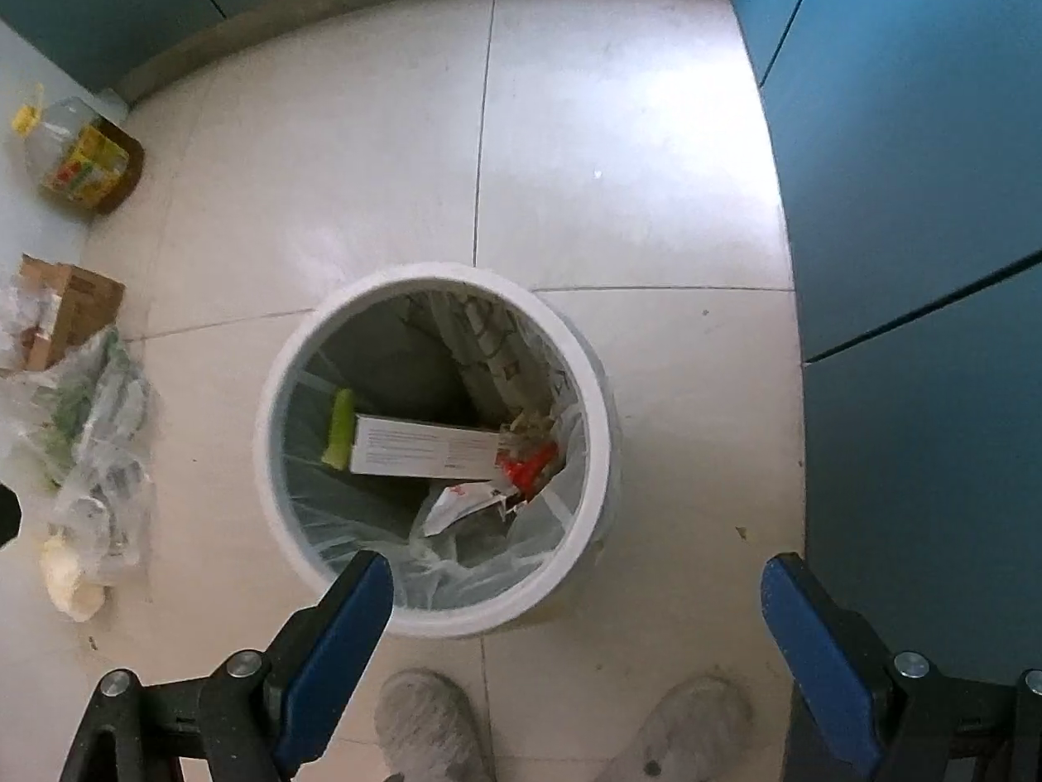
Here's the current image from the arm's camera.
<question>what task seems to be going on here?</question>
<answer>Throwing away trash</answer>
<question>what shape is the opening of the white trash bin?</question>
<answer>The opening is round.</answer>
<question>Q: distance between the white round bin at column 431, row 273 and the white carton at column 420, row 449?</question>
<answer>approx. 15.5 centimeters</answer>
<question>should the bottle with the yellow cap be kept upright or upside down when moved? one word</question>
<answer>Upright</answer>
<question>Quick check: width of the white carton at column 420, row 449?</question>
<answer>approx. 4.6 centimeters</answer>
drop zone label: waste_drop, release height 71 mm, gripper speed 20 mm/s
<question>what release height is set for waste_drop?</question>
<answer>71 mm</answer>
